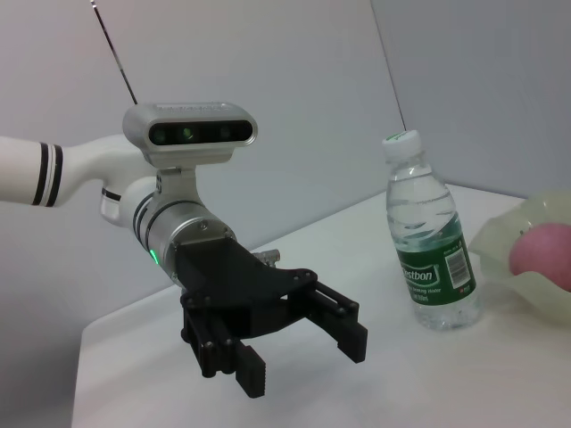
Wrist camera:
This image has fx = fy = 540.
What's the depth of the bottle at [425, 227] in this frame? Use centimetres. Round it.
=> 45 centimetres from the camera.
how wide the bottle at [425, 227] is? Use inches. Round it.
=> About 2 inches, judging by the image.
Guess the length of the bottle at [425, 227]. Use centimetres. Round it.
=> Maybe 18 centimetres.
